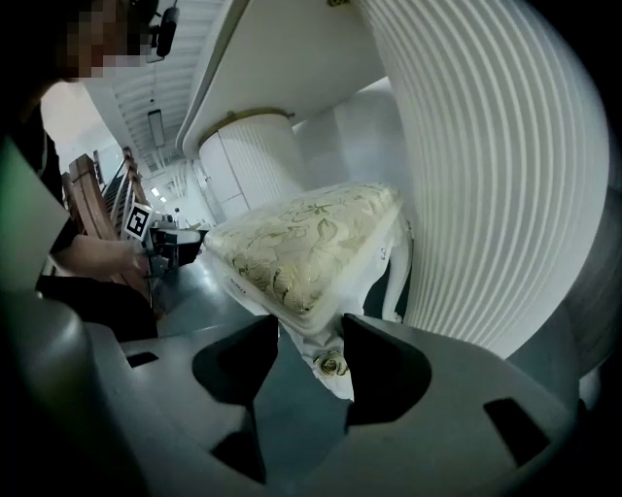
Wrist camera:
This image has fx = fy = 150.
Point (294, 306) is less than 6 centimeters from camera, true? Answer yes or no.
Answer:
No.
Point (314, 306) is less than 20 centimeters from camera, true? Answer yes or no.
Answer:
Yes.
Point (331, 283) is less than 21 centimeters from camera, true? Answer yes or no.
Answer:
Yes.
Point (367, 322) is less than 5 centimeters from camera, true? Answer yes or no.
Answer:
No.
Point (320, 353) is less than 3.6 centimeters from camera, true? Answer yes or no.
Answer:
No.
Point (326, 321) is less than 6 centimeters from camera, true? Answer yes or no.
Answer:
No.
